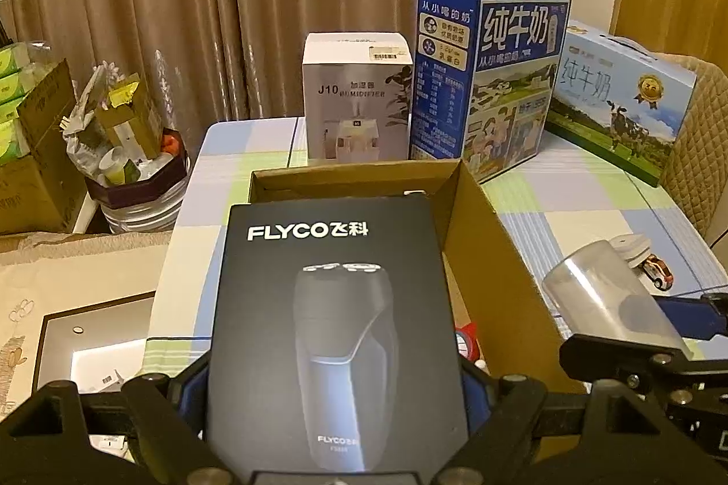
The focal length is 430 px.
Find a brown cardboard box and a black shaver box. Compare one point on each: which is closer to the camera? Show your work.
Brown cardboard box: pixel (134, 120), depth ≈ 96.6 cm
Black shaver box: pixel (335, 356), depth ≈ 12.3 cm
Compare the depths: 12.3 < 96.6
Answer: black shaver box
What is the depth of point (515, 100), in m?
0.524
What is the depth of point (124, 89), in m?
0.968
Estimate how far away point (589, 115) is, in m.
0.635
